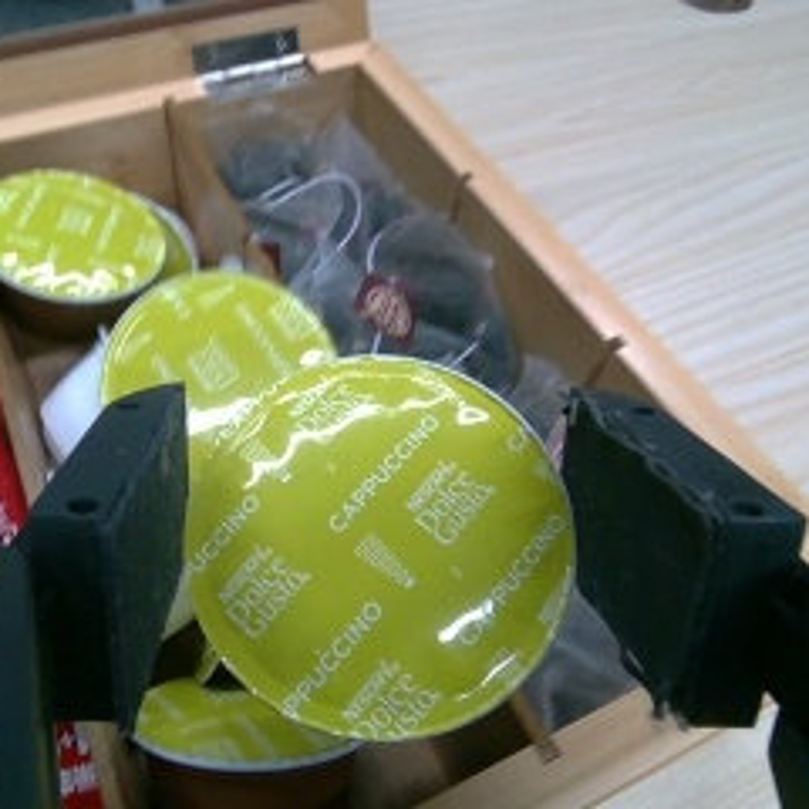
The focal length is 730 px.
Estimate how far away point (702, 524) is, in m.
0.070
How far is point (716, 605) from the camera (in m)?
0.070
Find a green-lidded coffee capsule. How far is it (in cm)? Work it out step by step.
Pixel: (375, 537)
Edges: (187, 549), (574, 549)
Size in pixels = 574 - 187 = 387 px
Physical size ≈ 4.5 cm
Depth = focal length · physical size / size in pixels = 730 · 4.5 / 387 = 8.5 cm
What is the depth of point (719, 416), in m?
0.167
